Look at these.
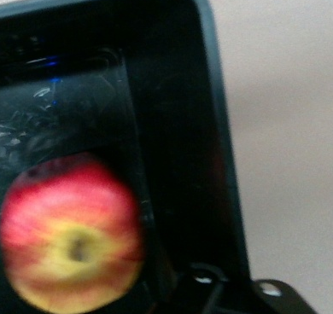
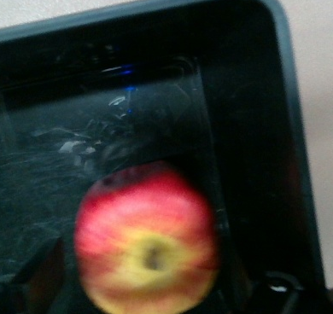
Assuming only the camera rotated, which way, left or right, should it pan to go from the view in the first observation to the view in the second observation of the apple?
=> left
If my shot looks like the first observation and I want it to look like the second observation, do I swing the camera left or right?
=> left
